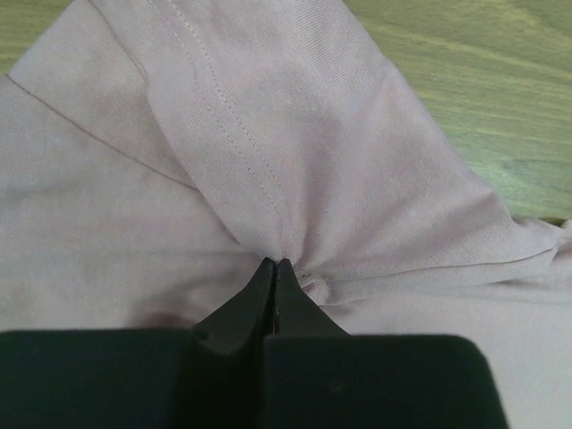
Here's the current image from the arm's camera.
What's the range from the camera to the point at (559, 90) (cm)? A rough figure will do. 15 cm
Report the depth value at the point at (129, 304). (Unit: cm) A rough figure will do. 15 cm
The mauve-pink t-shirt @ (270, 131): less than 30 cm from camera? Return a boolean. true
Tell me how far into the scene the point at (323, 298) sits, measured from the camera. (Unit: cm) A rough figure will do. 15 cm
How much distance separates the camera from the point at (458, 247) (cm)? A rough figure will do. 14 cm
depth of the point at (173, 279)
(Unit: cm) A rough figure will do. 15 cm
